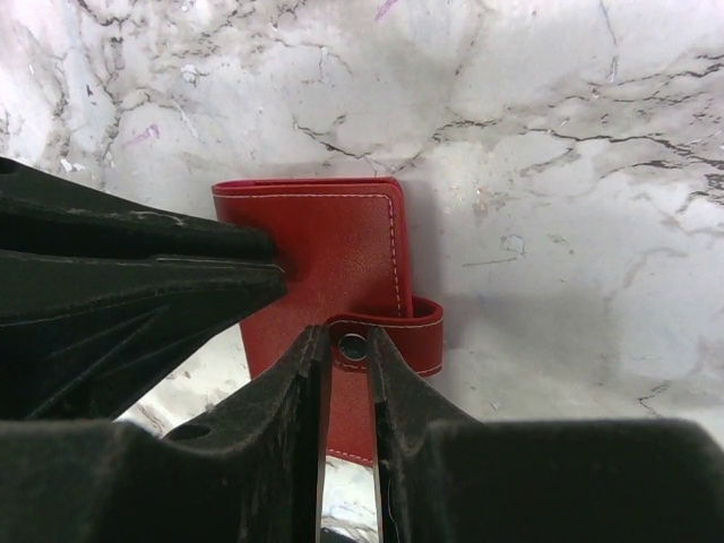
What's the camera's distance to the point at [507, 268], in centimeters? About 14.8 cm.
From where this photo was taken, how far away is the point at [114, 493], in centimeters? About 3.2 cm.
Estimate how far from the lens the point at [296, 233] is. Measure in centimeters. About 16.4 cm.
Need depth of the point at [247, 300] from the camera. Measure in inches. About 6.0 in.
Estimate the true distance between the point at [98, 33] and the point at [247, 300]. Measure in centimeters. About 13.0 cm.
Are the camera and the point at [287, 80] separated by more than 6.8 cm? Yes.
